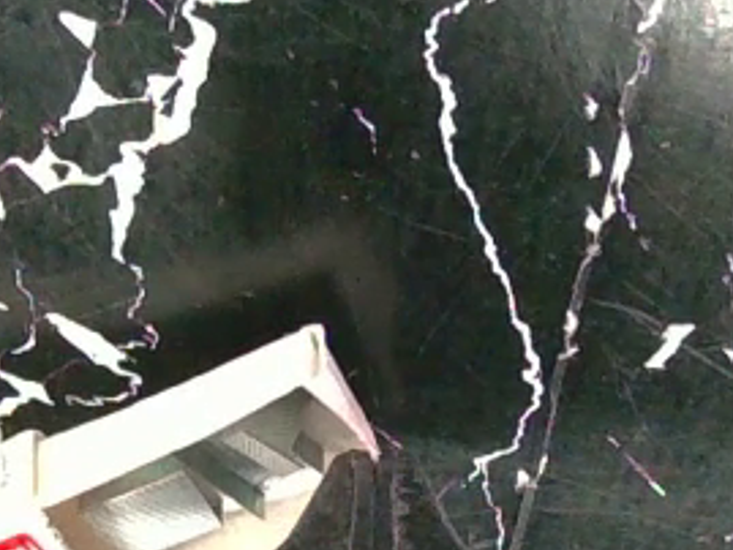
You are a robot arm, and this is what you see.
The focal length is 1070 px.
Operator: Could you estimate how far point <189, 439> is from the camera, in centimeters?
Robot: 13.6 cm
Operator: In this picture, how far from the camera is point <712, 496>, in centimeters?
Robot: 16.1 cm
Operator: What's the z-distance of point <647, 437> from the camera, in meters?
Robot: 0.156 m
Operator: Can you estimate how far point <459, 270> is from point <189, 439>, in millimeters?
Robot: 42 mm
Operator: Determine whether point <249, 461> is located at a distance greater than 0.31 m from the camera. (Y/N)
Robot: N
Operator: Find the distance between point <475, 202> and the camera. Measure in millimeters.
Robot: 139 mm
